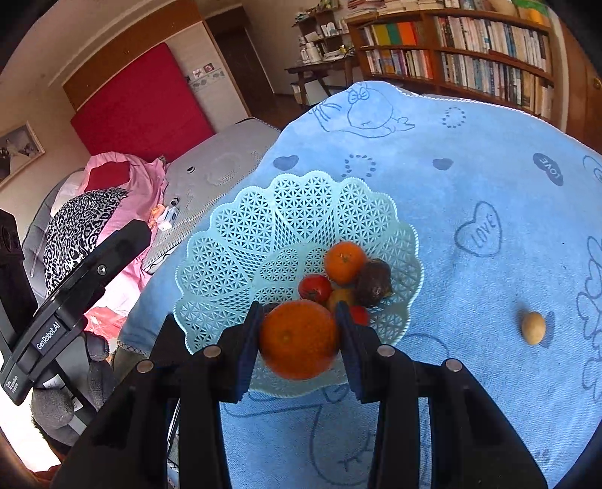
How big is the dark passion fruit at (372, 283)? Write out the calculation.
Physical size ≈ 3.7 cm
Endpoints: (371, 259), (373, 307)
Size in pixels = √((373 − 371)² + (307 − 259)²) = 48 px
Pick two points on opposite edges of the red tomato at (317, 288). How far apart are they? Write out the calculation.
Physical size ≈ 2.9 cm
Endpoints: (299, 282), (331, 293)
Size in pixels = √((331 − 299)² + (293 − 282)²) = 34 px
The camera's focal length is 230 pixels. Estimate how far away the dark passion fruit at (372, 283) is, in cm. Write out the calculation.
Depth = focal length × physical size ÷ size in pixels = 230 × 3.7 ÷ 48 = 17.7 cm
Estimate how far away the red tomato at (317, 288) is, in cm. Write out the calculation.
Depth = focal length × physical size ÷ size in pixels = 230 × 2.9 ÷ 34 = 19.6 cm
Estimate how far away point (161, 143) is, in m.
2.484
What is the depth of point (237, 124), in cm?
215.0
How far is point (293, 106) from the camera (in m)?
3.303
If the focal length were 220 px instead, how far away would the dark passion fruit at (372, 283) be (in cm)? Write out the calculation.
Depth = focal length × physical size ÷ size in pixels = 220 × 3.7 ÷ 48 = 17.0 cm
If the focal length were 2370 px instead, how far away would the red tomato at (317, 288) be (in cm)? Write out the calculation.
Depth = focal length × physical size ÷ size in pixels = 2370 × 2.9 ÷ 34 = 202.1 cm
